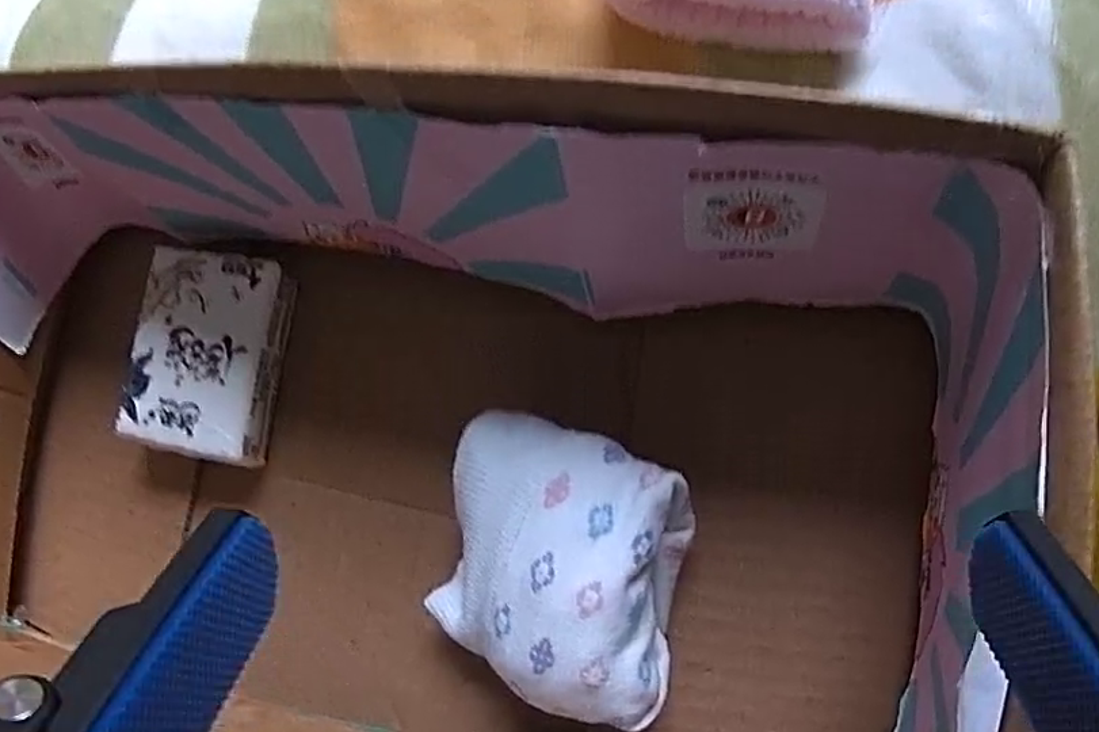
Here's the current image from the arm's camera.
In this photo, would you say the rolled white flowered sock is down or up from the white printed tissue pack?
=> down
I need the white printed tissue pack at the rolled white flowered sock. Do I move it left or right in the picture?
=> right
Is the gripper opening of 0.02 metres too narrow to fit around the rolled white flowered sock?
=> Yes.
